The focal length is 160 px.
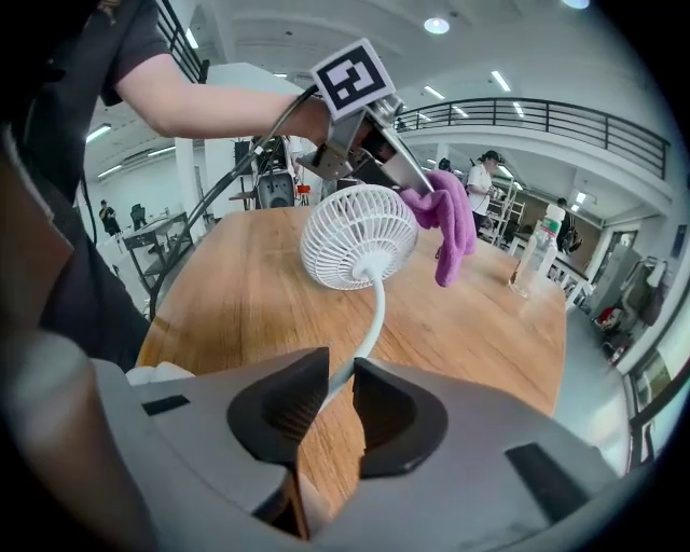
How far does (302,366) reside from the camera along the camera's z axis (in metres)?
0.080

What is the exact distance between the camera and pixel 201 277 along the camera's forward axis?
0.238 m

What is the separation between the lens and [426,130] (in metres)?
3.061

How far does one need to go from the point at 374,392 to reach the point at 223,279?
27.5 centimetres

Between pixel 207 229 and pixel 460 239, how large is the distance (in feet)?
12.798

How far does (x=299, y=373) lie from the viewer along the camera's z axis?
2.91 inches

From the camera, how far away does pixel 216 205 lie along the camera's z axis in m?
2.828

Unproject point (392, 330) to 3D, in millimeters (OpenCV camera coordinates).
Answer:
(62, 69, 181)

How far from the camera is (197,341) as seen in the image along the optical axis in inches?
5.60

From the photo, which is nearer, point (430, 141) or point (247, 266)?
point (247, 266)

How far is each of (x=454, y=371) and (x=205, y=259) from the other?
45.7 centimetres

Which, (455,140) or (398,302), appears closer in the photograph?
(398,302)

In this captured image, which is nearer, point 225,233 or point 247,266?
point 247,266

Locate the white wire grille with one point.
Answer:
(355, 235)

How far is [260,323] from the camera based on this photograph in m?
0.176

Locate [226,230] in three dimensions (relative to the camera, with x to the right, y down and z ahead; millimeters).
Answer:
(-357, -133, 445)

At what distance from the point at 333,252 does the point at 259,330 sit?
121 millimetres

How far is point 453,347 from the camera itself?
15.8 cm
